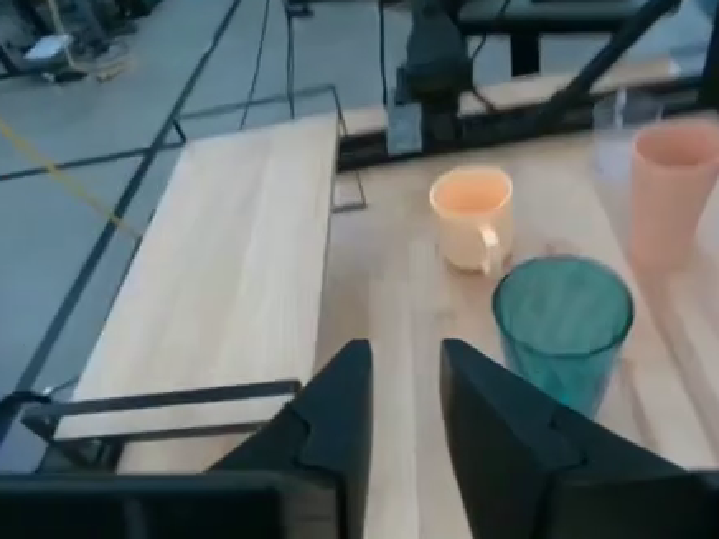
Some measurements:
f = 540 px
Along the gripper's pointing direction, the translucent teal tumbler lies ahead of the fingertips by 11.1 in.
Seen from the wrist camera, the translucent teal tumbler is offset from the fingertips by 5.9 in right.
